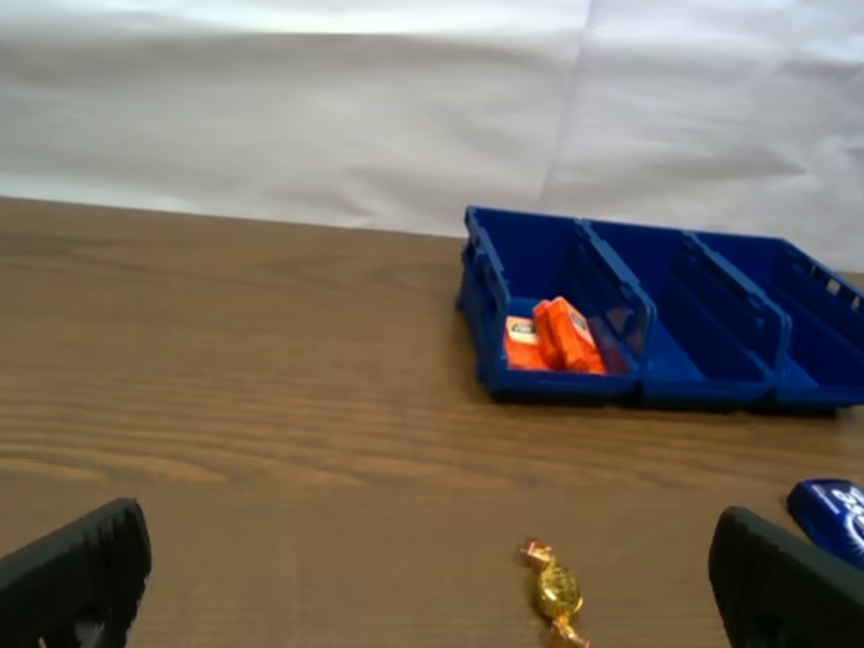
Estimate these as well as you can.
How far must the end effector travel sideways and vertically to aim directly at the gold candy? Correction is 5.7 cm right and 15.6 cm down.
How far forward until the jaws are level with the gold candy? 12.2 cm from the fingertips.
